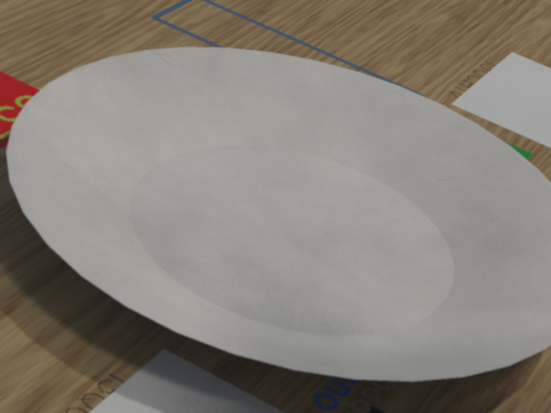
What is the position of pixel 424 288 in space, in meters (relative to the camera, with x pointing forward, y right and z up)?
(0.474, 0.047, -0.026)

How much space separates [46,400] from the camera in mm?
397

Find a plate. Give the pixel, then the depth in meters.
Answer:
[291, 212], 0.495 meters

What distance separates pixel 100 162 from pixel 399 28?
206 mm

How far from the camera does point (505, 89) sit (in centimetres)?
62.1

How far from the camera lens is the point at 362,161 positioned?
0.530 metres

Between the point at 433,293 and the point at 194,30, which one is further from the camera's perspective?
the point at 194,30

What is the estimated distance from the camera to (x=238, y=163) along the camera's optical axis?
51.4cm

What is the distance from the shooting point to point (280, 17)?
631 mm

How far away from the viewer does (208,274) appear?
454 mm

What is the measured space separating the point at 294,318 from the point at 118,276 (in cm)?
5.5

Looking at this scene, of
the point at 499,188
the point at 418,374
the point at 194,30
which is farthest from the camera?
the point at 194,30

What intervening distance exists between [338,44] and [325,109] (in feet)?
0.281

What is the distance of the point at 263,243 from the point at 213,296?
3.7 centimetres

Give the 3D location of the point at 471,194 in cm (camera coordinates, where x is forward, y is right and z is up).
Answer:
(51.6, 6.7, 0.4)

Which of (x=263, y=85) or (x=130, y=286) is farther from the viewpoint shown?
(x=263, y=85)

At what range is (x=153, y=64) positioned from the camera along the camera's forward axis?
52.9 centimetres

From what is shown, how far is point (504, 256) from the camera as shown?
1.601 feet
